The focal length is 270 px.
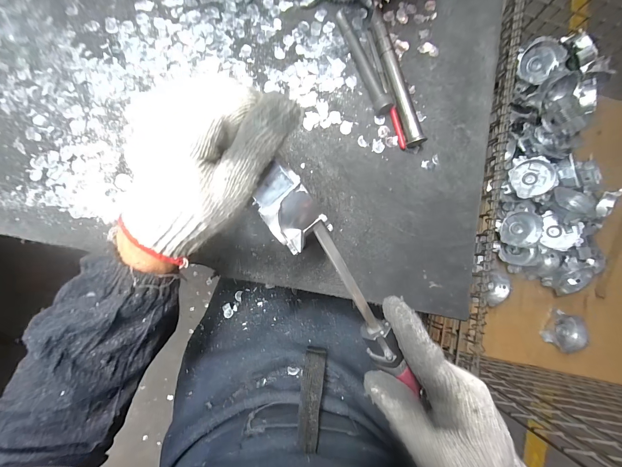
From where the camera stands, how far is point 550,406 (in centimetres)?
61.2

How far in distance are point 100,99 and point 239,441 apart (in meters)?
0.428

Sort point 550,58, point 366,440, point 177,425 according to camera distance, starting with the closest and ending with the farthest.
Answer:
point 366,440 < point 177,425 < point 550,58

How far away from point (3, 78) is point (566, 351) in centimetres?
156.6

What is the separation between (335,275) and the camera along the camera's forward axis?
13.23 inches

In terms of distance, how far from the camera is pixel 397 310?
0.672ft

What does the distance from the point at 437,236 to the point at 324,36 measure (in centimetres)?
30.9

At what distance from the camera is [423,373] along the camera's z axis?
0.202 m

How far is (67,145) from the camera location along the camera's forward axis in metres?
0.331

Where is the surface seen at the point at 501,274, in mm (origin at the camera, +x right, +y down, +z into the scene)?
(693, 150, 999)

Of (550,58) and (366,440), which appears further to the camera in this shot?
(550,58)

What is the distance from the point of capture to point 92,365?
8.31 inches

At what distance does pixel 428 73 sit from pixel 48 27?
0.497m

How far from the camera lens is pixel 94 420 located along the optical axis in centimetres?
22.4

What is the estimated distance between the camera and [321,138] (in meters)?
0.358

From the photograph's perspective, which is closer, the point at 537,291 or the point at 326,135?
the point at 326,135

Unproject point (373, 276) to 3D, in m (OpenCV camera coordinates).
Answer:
(0.078, 0.053, 0.341)

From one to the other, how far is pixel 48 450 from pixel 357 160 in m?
0.396

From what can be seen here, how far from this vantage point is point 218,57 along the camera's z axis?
0.359 meters

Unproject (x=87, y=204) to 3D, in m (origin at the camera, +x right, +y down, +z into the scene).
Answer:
(-0.264, -0.034, 0.323)

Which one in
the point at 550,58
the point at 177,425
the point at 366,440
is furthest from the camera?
the point at 550,58

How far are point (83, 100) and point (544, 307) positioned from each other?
1.386m

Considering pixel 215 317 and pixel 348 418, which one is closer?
pixel 348 418
